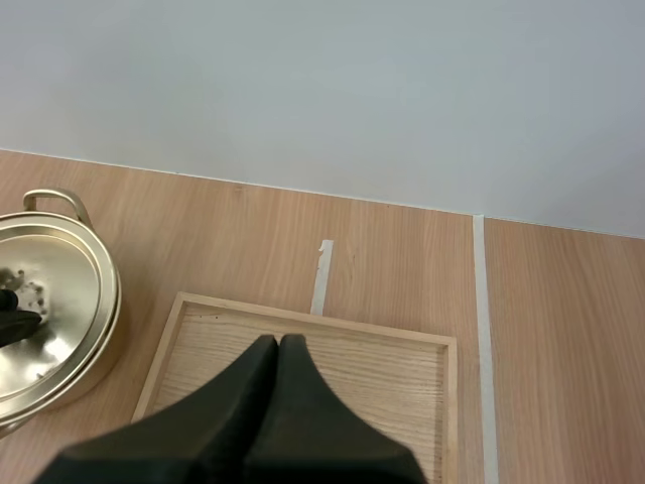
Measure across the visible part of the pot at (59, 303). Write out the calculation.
True size: about 17.0 cm
Edges: (60, 190), (60, 396)
Size in pixels = 396 - 190 = 206 px
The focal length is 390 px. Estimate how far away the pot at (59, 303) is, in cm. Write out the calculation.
Distance = focal length * true size / size in pixels = 390 * 17.0 / 206 = 32.2 cm
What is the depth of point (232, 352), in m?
0.355
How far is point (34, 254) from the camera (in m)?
0.326
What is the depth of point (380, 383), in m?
0.347
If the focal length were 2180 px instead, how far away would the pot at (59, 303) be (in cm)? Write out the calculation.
Distance = focal length * true size / size in pixels = 2180 * 17.0 / 206 = 179.9 cm
